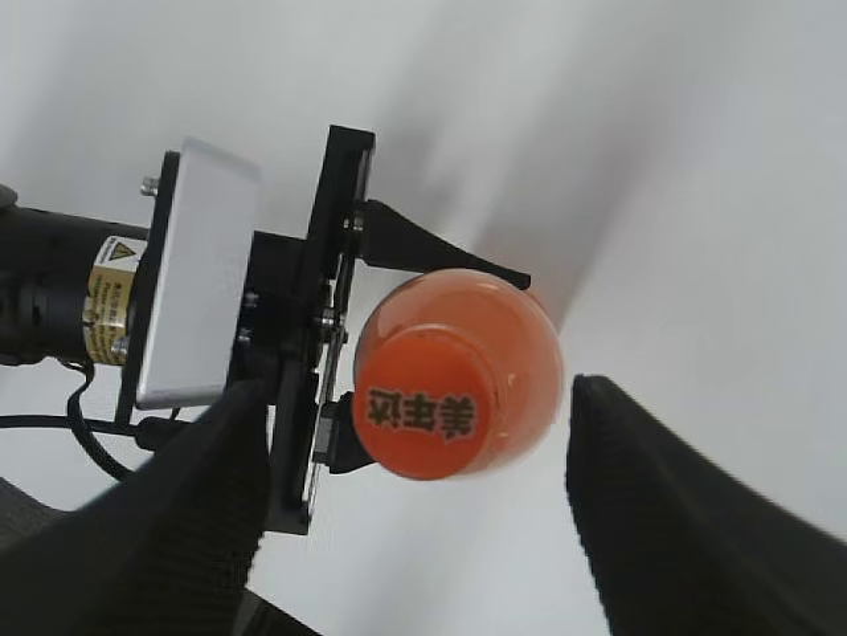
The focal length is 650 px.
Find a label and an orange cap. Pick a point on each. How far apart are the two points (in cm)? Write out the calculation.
Label: pixel (119, 257), depth ≈ 23.6 cm
Orange cap: pixel (425, 403), depth ≈ 12.7 cm
Gap across the image ≈ 11.6 cm
Depth gap = 23.6 − 12.7 = 10.9 cm
Total distance = √(gap across the image² + depth gap²) = √(11.6² + 10.9²) = 15.9 cm
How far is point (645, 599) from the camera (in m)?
0.087
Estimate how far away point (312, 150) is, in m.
0.382
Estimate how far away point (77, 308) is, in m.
0.233
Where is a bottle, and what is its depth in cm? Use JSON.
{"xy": [459, 371], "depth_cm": 12.8}
